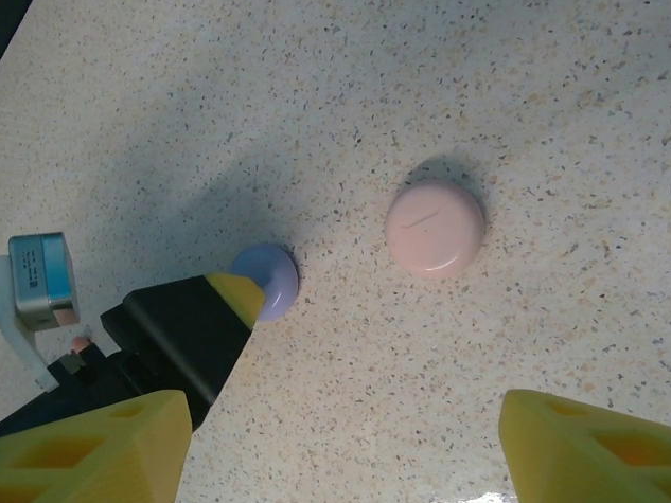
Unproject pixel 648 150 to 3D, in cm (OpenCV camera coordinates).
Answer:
(13.1, -4.2, 17.2)

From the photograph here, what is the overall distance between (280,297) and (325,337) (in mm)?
38

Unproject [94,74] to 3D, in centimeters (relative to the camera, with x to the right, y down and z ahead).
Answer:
(-21.8, -16.1, 37.5)

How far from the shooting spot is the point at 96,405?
0.17m

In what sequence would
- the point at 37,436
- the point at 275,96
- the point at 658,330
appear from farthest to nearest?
the point at 275,96 → the point at 658,330 → the point at 37,436

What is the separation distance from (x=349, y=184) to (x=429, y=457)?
16.0 centimetres

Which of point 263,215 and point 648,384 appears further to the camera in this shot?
point 263,215

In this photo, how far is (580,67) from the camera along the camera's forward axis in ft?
0.60

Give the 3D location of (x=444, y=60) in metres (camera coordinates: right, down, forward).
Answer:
(0.056, -0.099, 0.214)

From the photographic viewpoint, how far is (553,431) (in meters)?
0.07

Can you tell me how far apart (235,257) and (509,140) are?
17.4 cm

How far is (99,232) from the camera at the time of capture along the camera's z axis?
380mm

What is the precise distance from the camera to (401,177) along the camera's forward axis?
0.23m

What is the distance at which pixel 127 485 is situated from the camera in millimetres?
68

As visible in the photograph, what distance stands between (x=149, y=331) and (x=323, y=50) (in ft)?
0.62

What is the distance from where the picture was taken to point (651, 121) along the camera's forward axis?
171 mm

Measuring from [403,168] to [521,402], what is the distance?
163 millimetres

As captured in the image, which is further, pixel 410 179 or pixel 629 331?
pixel 410 179

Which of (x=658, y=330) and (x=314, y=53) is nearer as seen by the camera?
(x=658, y=330)

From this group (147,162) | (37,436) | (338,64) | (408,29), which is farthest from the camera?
(147,162)

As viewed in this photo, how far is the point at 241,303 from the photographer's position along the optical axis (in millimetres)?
202

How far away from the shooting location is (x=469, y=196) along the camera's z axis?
0.647 ft

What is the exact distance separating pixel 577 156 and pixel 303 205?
15.1 centimetres
